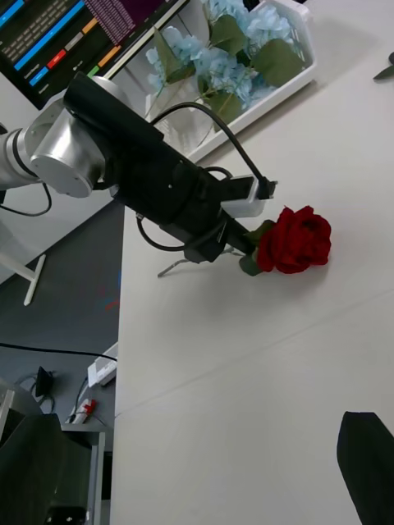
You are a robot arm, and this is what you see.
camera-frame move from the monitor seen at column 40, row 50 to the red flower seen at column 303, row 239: 91.8 cm to the right, 107.9 cm down and 127.7 cm back
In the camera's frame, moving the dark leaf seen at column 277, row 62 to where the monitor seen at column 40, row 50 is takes 95.7 cm to the left, 70.4 cm up and 101.4 cm forward.
